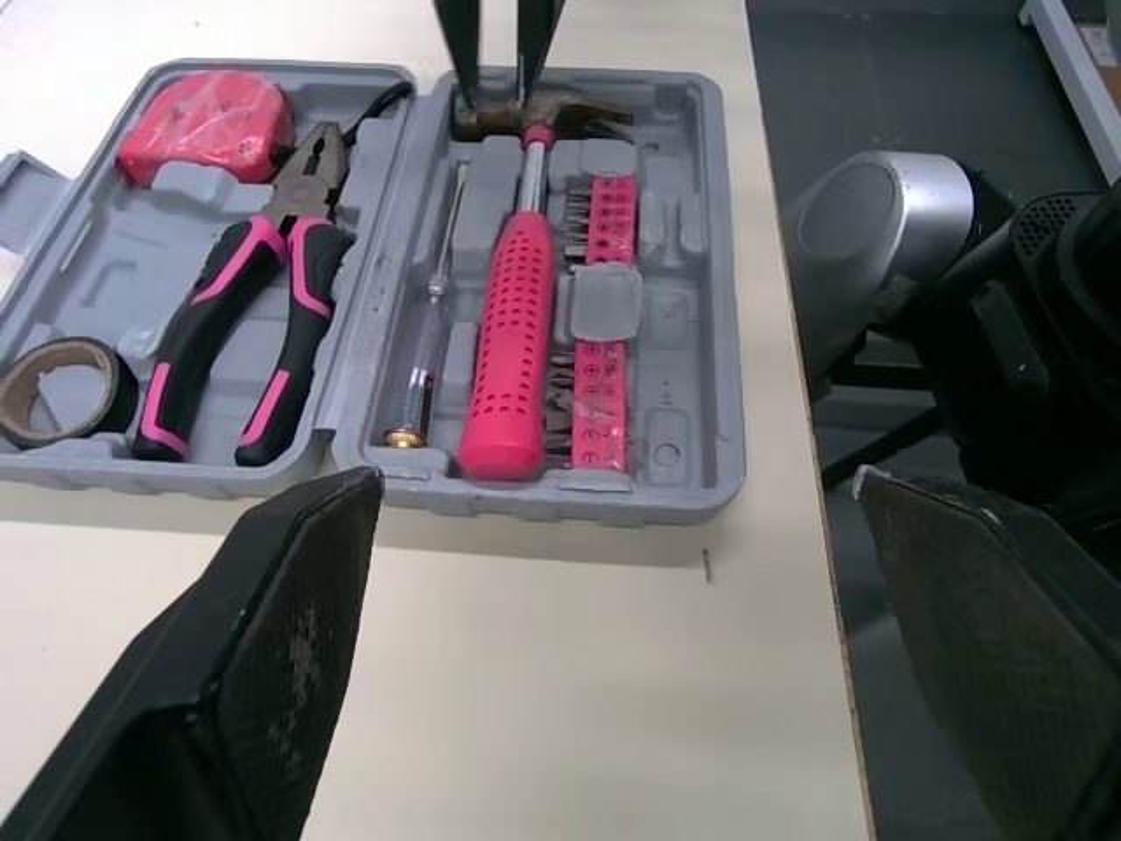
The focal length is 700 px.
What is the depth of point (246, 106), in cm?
27.9
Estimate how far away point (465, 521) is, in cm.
21.0
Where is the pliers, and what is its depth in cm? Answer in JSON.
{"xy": [296, 316], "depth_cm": 22.6}
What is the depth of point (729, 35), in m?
0.337
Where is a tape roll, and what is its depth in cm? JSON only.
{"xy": [53, 391], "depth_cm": 22.1}
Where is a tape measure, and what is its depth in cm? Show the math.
Pixel: (212, 109)
Opposite edges: (128, 131), (291, 124)
Size in pixels = sqrt((291 - 128)^2 + (131 - 124)^2) = 163 px
Actual size: about 6.2 cm
Depth = focal length * actual size / size in pixels = 700 * 6.2 / 163 = 26.6 cm
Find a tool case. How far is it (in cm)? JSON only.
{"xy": [694, 349], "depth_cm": 23.4}
